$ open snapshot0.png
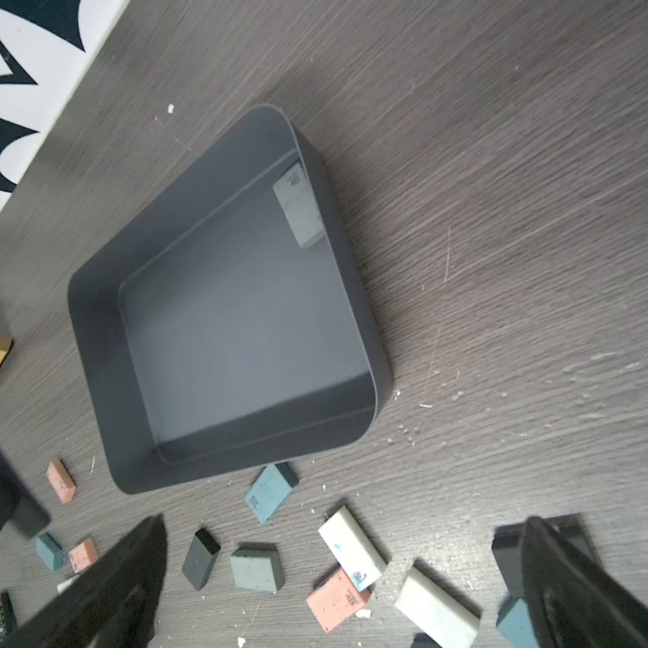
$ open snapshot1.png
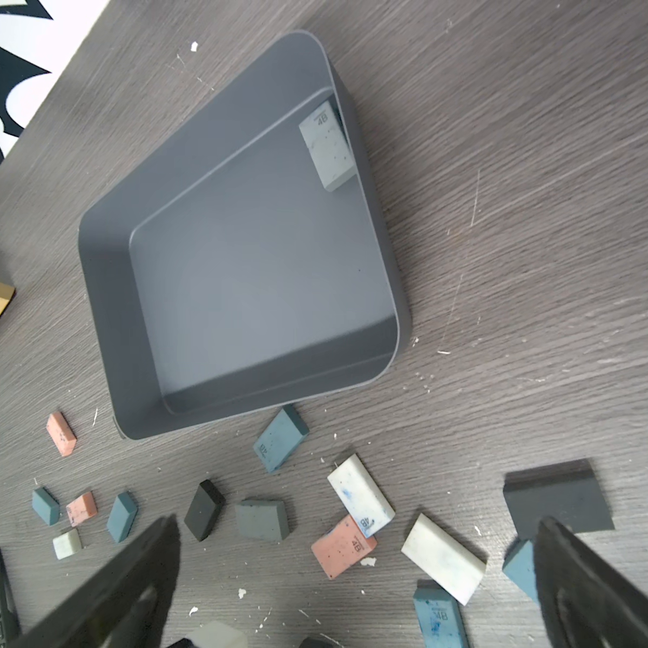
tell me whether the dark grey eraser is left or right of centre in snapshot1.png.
right
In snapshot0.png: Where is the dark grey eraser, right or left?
left
